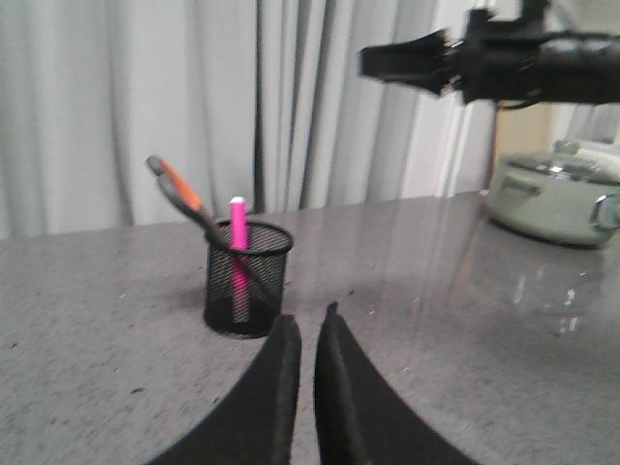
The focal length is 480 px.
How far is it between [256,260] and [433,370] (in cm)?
20.3

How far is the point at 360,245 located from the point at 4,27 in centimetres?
55.1

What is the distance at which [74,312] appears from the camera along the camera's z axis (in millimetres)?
472

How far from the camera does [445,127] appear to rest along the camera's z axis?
1145 mm

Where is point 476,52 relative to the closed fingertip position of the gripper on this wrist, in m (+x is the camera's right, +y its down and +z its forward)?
(0.120, -0.149, 0.230)

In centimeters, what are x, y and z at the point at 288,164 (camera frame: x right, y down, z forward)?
(-4.2, -9.1, 88.8)

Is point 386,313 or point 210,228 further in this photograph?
point 386,313

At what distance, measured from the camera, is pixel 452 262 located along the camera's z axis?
75.4cm

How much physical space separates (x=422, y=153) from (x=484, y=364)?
704mm

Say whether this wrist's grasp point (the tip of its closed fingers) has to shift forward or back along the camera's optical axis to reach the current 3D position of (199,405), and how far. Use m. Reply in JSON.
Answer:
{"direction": "forward", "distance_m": 0.259}

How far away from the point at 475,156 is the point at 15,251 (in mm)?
1059

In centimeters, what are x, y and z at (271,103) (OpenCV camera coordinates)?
(-6.6, -18.6, 80.8)

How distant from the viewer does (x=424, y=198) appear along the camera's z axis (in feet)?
3.759

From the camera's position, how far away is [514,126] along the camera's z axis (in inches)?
50.05

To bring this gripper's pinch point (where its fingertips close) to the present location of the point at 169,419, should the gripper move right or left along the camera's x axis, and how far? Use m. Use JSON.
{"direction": "left", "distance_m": 0.104}

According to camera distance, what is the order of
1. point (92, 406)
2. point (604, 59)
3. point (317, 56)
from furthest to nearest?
point (317, 56)
point (92, 406)
point (604, 59)

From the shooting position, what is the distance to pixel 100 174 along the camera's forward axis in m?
0.653

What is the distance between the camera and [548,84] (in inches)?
13.63

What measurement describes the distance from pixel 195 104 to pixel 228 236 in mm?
288

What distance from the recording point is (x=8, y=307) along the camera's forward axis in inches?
18.23

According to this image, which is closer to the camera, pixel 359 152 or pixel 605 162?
pixel 359 152

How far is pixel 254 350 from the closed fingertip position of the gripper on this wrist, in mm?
353

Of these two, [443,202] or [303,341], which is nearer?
[303,341]

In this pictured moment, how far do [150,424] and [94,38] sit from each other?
47.7cm

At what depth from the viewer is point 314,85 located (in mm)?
871

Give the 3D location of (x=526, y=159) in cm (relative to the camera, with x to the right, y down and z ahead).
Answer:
(43.5, -10.8, 96.8)

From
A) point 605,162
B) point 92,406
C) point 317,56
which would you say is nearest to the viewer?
point 92,406
